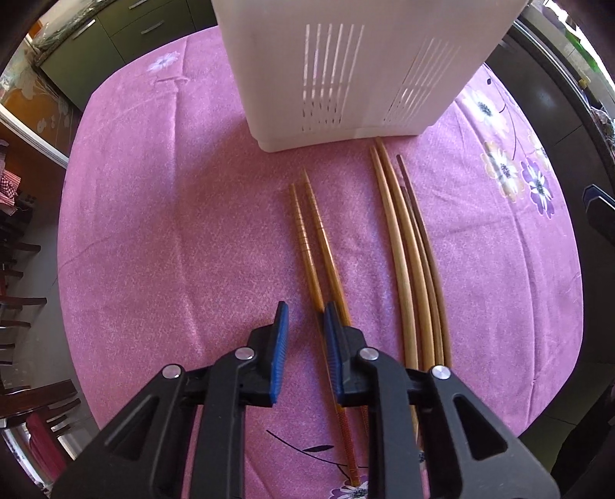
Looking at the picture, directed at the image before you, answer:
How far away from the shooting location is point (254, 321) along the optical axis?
0.132m

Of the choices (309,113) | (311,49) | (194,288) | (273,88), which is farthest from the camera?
(194,288)

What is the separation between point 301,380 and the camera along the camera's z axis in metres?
0.127

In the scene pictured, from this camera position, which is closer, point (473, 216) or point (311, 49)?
point (311, 49)

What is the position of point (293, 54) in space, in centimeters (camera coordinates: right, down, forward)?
(-0.5, -8.0, 7.1)

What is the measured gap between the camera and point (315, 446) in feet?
0.388

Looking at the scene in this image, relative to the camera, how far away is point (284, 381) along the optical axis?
4.97 inches

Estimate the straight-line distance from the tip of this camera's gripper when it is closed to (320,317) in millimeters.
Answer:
10

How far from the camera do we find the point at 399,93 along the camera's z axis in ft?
0.335

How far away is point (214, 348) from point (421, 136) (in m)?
0.214

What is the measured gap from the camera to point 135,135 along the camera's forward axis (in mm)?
152

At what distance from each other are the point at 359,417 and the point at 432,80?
20.7cm

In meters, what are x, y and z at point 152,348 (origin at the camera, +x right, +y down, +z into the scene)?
(-0.103, 0.066, 0.126)

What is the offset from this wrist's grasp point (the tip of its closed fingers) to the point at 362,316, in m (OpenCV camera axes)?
(0.034, 0.004, 0.004)

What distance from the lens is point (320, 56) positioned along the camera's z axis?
0.073 m

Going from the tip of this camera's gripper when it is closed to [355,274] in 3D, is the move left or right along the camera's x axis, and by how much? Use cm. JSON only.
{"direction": "right", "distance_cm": 3.0}

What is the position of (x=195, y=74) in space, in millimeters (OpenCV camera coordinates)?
(-108, -175, 165)

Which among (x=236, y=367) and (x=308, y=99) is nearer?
(x=236, y=367)

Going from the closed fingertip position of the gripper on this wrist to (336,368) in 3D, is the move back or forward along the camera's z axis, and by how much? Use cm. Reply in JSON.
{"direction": "back", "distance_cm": 5.4}

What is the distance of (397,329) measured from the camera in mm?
133

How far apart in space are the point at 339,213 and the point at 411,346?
9.5 centimetres

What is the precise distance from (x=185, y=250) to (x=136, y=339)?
7.6cm

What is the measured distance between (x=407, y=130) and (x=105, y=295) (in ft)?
0.845

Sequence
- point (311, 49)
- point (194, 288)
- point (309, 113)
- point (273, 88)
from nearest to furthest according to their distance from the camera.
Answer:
point (311, 49)
point (273, 88)
point (309, 113)
point (194, 288)

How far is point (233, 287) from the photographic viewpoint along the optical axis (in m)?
0.135

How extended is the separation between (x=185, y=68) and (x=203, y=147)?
0.128 meters

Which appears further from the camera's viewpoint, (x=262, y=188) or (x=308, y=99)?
(x=262, y=188)
